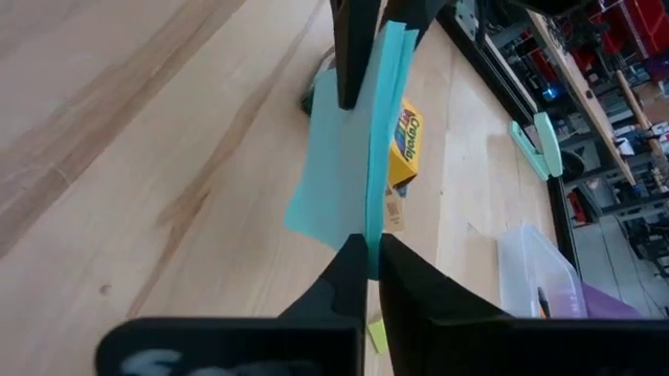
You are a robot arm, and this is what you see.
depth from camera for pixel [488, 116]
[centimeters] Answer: 49.8 cm from the camera.
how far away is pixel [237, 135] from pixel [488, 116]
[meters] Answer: ~0.423 m
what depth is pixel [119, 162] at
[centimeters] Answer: About 14.7 cm from the camera.
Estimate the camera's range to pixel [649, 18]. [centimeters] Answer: Its depth is about 347.3 cm.
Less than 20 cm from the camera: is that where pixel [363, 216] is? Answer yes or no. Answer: Yes.
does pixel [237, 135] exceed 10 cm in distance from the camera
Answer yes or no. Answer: Yes.
